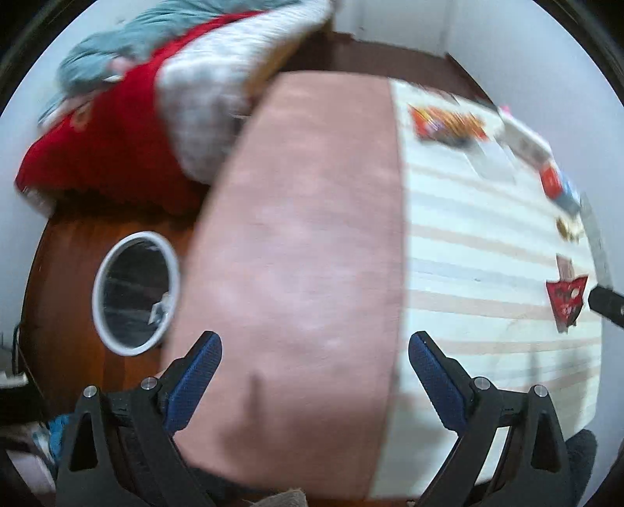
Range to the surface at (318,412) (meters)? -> 0.145
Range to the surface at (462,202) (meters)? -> 0.208
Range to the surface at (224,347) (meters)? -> 0.164
